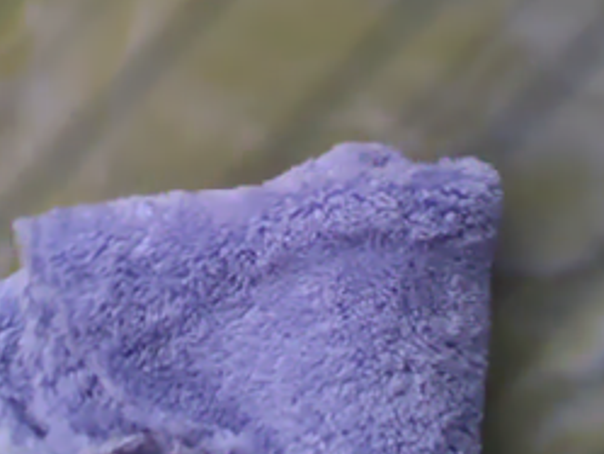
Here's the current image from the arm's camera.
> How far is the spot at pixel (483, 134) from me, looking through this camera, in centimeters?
Approx. 29 cm
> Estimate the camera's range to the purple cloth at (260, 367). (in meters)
Approx. 0.23 m
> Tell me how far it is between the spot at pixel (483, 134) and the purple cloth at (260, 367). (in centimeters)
Approx. 10 cm
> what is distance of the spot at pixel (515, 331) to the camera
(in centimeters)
Approx. 29 cm
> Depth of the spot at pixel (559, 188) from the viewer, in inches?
Approx. 11 in
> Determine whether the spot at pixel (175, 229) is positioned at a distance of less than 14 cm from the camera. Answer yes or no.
No
